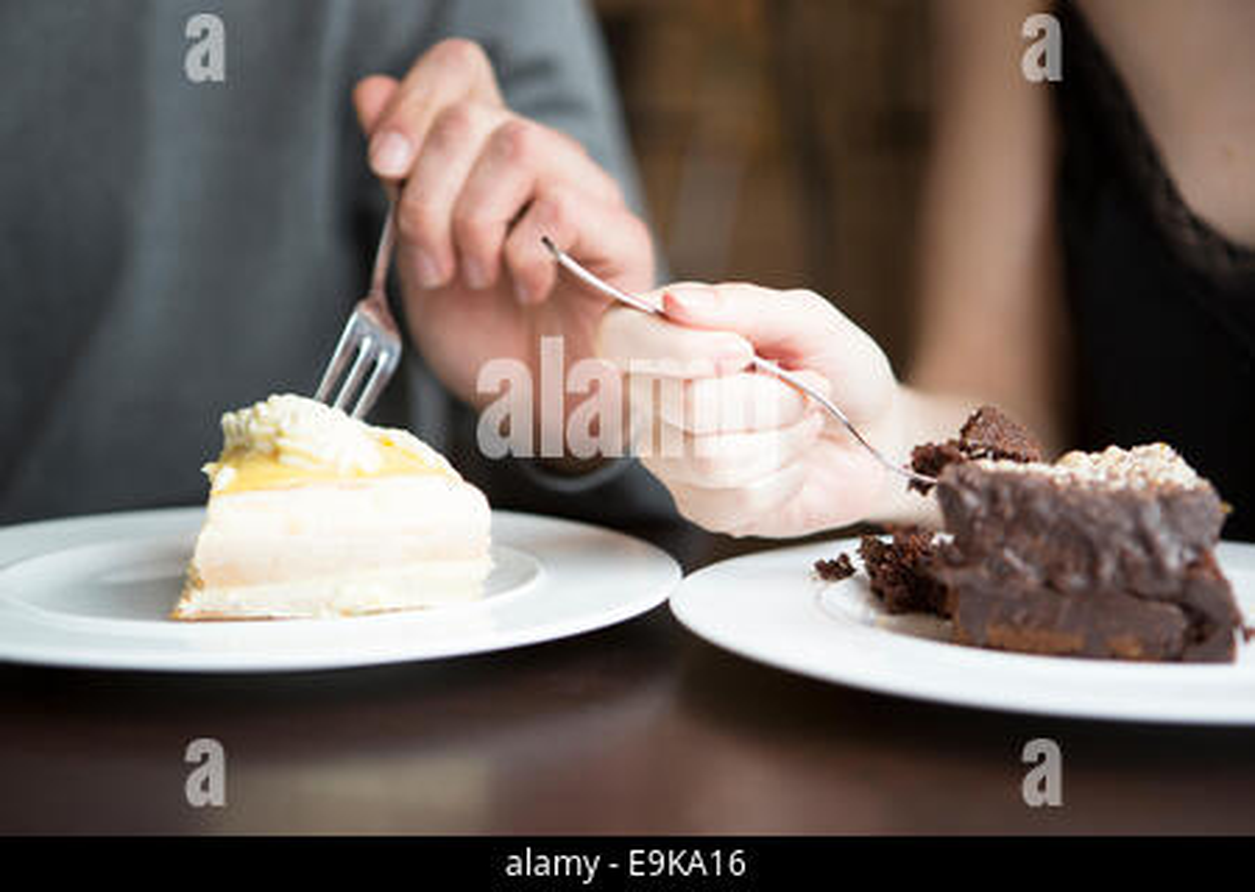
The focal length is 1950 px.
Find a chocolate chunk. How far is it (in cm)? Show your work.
Location: (974, 447)
Endpoints: (913, 464), (1027, 433)
Size in pixels = √((1027 − 913)² + (464 − 433)²) = 118 px
Physical size ≈ 4.2 cm
Depth = focal length × physical size / size in pixels = 1950 × 4.2 / 118 = 69.4 cm
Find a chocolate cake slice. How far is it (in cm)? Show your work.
Location: (1086, 558)
Endpoints: (946, 528), (1228, 583)
Size in pixels = √((1228 − 946)² + (583 − 528)²) = 287 px
Physical size ≈ 8.9 cm
Depth = focal length × physical size / size in pixels = 1950 × 8.9 / 287 = 60.5 cm
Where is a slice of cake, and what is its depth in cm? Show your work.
Location: (330, 519)
Endpoints: (207, 517), (489, 525)
Size in pixels = √((489 − 207)² + (525 − 517)²) = 282 px
Physical size ≈ 10.0 cm
Depth = focal length × physical size / size in pixels = 1950 × 10.0 / 282 = 69.1 cm
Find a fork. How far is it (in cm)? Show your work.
Location: (754, 360)
Endpoints: (542, 241), (935, 480)
Size in pixels = √((935 − 542)² + (480 − 241)²) = 460 px
Physical size ≈ 15.0 cm
Depth = focal length × physical size / size in pixels = 1950 × 15.0 / 460 = 63.6 cm
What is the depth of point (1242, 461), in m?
0.949
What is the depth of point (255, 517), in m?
0.686
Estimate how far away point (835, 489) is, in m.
0.745
